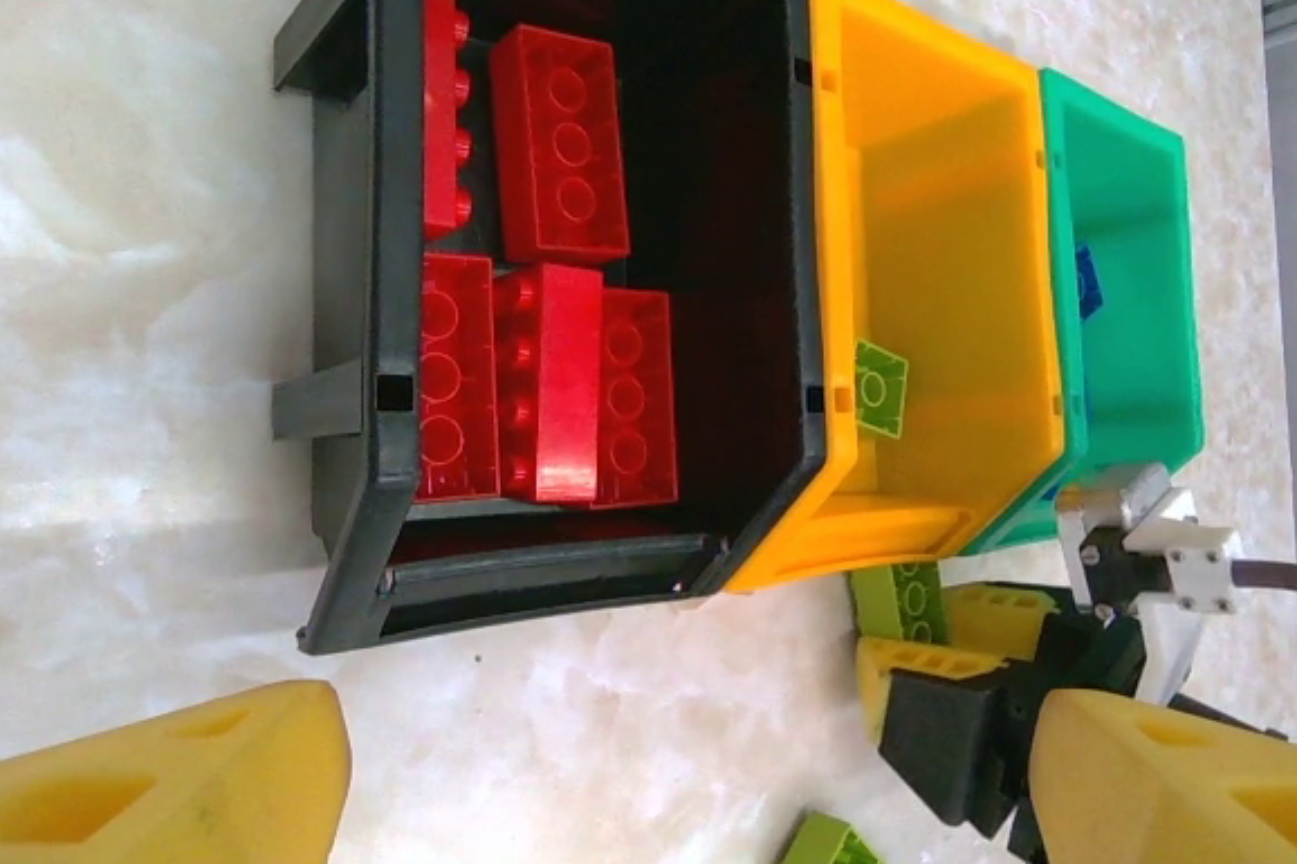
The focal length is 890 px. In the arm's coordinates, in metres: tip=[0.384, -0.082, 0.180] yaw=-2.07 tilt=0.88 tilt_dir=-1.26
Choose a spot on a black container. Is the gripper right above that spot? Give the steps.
Black container: pixel (384, 200)
Spot straight below the gripper: (312, 624)
Gap right in the image ~ -0.004 m
Gap up in the image ~ 0.082 m
Image right, in the arm's axes = (cos(yaw), sin(yaw)) = (cos(-2.07), sin(-2.07)) = (-0.479, -0.878)
Image up, in the arm's axes = (-sin(yaw), cos(yaw)) = (0.878, -0.479)
Move = gap right * image right + gap up * image up = -0.004 * (-0.479, -0.878) + 0.082 * (0.878, -0.479) = (0.074, -0.036) m
New position = tip + move = (0.384, -0.082) + (0.074, -0.036) = (0.458, -0.118) m
Length of the move = sqrt(0.074**2 + (-0.036)**2) = 0.082 m
Lined up (within 0.02 m)? 0.082 >= 0.02, so no
